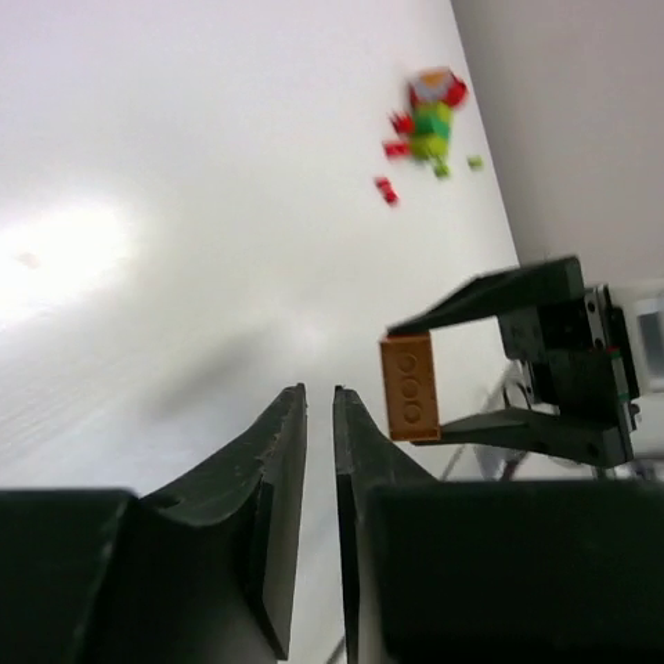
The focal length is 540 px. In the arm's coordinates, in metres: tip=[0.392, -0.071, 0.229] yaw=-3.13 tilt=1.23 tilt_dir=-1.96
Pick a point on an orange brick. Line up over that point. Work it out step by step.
Orange brick: at (407, 356)
Where the gripper would land: (23, 417)
Gap right in the picture: about 0.161 m
Gap up in the picture: about 0.035 m
Picture right, in the arm's axes = (cos(yaw), sin(yaw)) = (cos(-3.13), sin(-3.13)) = (-1.000, -0.012)
Picture up, in the arm's axes = (-sin(yaw), cos(yaw)) = (0.012, -1.000)
Move = gap right * picture right + gap up * picture up = 0.161 * (-1.000, -0.012) + 0.035 * (0.012, -1.000) = (-0.161, -0.037) m
Target = tip + move = (0.392, -0.071) + (-0.161, -0.037) = (0.231, -0.108) m
Distance to move = sqrt((-0.161)^2 + (-0.037)^2) = 0.165 m
Lined up before the move (within 0.02 m)? 0.165 >= 0.02, so no
